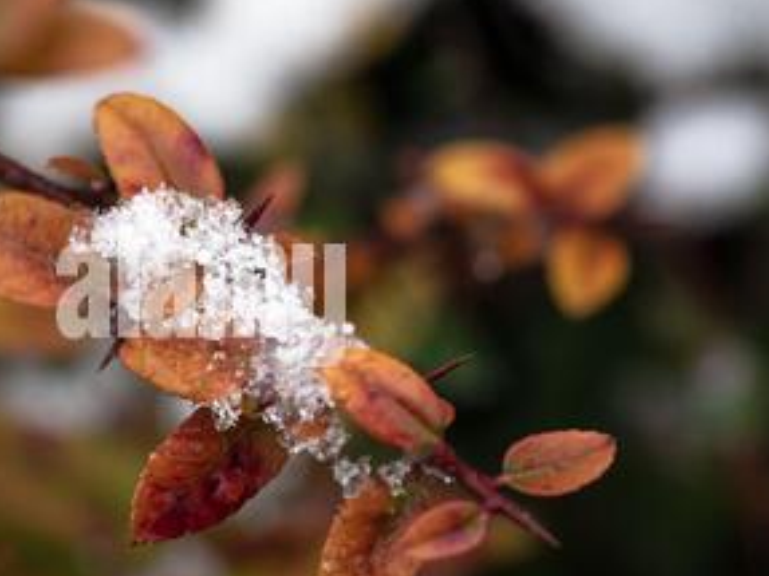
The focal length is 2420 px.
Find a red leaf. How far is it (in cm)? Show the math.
Location: (202, 478)
Edge pixels: (132, 523), (274, 432)
Size in the image = √((274 - 132)² + (523 - 432)²) = 169 px
Actual size ≈ 1.7 cm
Depth = focal length · actual size / size in the image = 2420 · 1.7 / 169 = 24.3 cm
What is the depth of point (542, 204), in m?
0.346
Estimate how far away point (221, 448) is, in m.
0.245
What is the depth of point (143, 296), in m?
0.247
